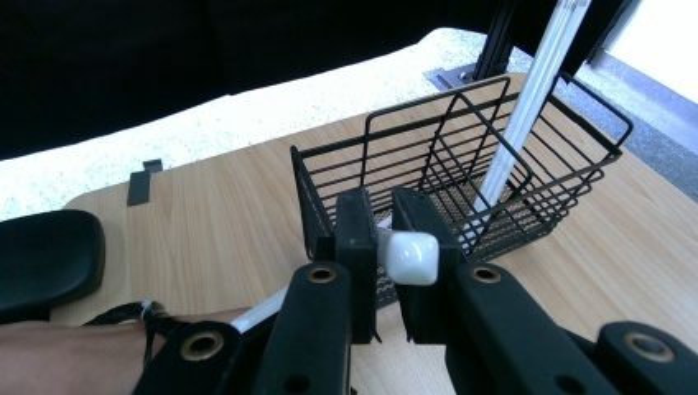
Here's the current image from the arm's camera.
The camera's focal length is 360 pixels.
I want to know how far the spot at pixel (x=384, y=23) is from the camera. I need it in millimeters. ~1307 millimeters
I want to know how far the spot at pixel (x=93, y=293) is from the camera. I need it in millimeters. ~303 millimeters
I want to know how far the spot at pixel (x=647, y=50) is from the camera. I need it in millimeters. ~1444 millimeters
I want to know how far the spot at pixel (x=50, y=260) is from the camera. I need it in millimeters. ~290 millimeters
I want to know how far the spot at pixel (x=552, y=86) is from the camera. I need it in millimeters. ~271 millimeters
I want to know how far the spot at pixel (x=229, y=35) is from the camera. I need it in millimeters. ~1043 millimeters
